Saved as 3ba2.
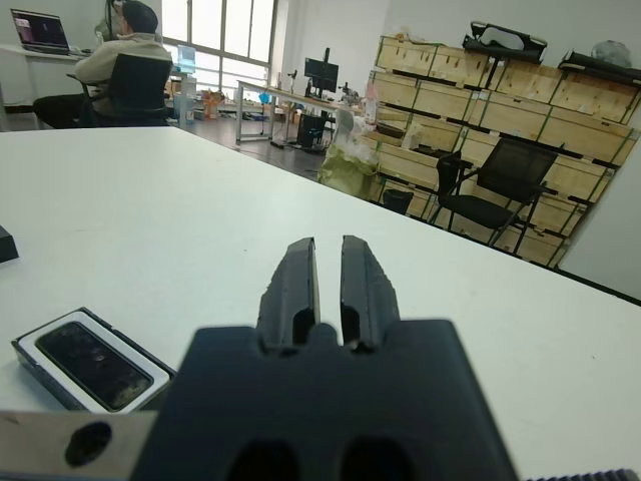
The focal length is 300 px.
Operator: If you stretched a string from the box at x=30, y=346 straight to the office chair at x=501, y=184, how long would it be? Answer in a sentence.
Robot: The distance from the box at x=30, y=346 to the office chair at x=501, y=184 is 261 cm.
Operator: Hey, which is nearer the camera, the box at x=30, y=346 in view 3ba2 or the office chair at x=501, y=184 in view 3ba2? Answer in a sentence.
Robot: Between the office chair at x=501, y=184 in view 3ba2 and the box at x=30, y=346 in view 3ba2, the nearer to the camera turns out to be the box.
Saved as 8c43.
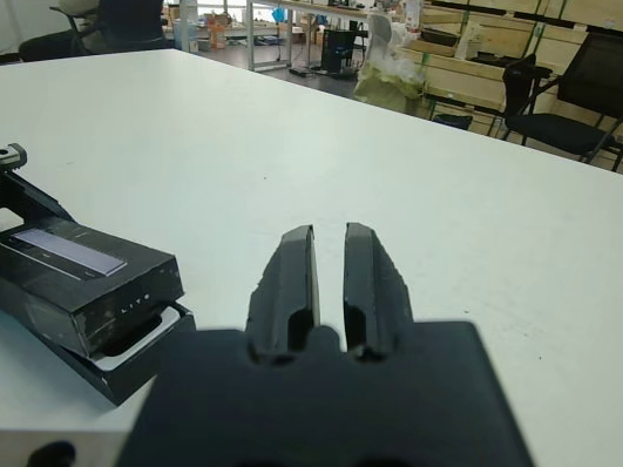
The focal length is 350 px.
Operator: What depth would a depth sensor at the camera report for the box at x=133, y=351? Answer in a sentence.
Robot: In this image, the depth of the box at x=133, y=351 is roughly 17 cm.
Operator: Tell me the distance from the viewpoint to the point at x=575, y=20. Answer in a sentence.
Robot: The depth of the point at x=575, y=20 is 215 cm.
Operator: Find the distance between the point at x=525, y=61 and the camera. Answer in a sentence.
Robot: The depth of the point at x=525, y=61 is 201 cm.
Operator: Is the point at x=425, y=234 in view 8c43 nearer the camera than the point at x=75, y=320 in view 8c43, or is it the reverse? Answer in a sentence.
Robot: Depth-wise, of the point at x=425, y=234 in view 8c43 and the point at x=75, y=320 in view 8c43, the nearer is the point at x=75, y=320 in view 8c43.
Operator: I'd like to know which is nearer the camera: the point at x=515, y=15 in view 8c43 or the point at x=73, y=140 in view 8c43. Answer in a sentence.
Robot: Measured from the camera, the closer of the point at x=515, y=15 in view 8c43 and the point at x=73, y=140 in view 8c43 is the point at x=73, y=140 in view 8c43.
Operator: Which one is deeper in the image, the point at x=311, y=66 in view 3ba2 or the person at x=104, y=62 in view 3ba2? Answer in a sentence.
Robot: Seen from the camera, of the person at x=104, y=62 in view 3ba2 and the point at x=311, y=66 in view 3ba2 the further one is the point at x=311, y=66 in view 3ba2.
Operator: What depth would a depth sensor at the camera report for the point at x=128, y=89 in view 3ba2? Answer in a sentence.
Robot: Seen from the camera, the point at x=128, y=89 in view 3ba2 lies at a depth of 195 cm.
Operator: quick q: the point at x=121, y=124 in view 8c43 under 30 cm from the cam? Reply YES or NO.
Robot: NO
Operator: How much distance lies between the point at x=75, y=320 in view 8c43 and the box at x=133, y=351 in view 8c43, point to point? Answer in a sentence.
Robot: The real-world distance between the point at x=75, y=320 in view 8c43 and the box at x=133, y=351 in view 8c43 is approximately 3 cm.
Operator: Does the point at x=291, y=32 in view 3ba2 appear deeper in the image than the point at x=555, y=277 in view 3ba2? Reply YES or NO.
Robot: YES
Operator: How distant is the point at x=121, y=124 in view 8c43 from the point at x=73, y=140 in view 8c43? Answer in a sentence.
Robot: The point at x=73, y=140 in view 8c43 and the point at x=121, y=124 in view 8c43 sit about 7 cm from each other.
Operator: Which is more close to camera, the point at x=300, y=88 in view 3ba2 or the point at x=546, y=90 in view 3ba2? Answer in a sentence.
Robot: Measured from the camera, the closer of the point at x=300, y=88 in view 3ba2 and the point at x=546, y=90 in view 3ba2 is the point at x=546, y=90 in view 3ba2.
